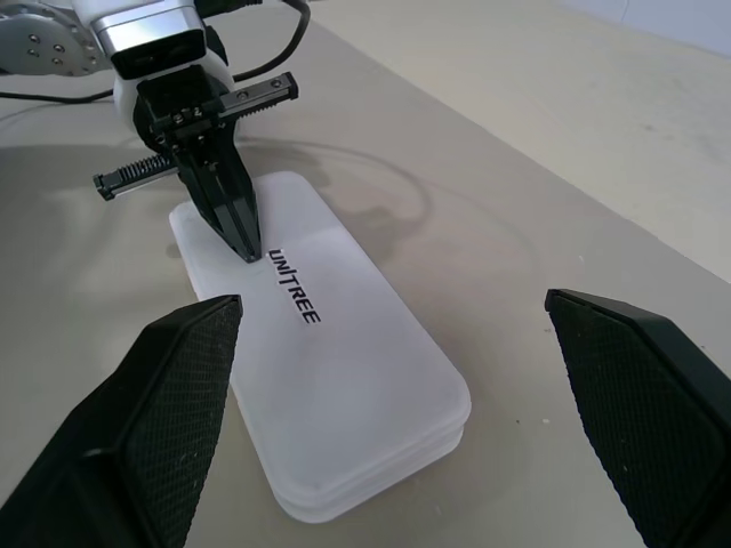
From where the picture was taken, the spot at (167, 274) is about 276mm away.
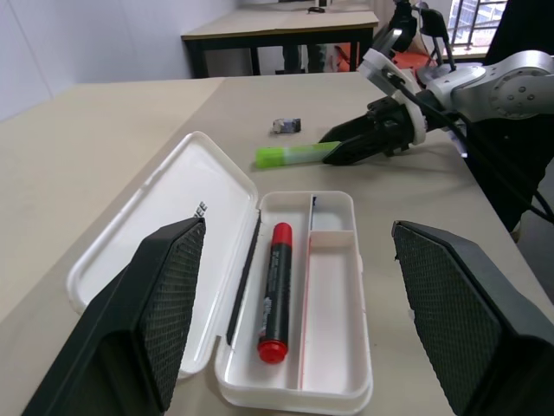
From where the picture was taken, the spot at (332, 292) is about 243mm away.
